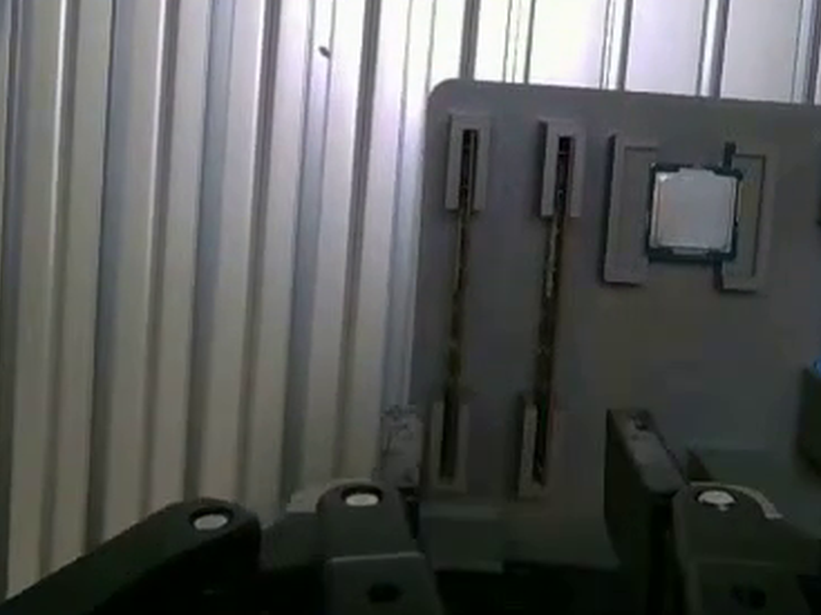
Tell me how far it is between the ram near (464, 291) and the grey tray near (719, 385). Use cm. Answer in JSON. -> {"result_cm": 11.2}
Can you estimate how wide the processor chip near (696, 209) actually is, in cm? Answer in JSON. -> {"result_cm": 3.4}
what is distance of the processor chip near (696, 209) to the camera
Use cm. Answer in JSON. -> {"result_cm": 34.3}
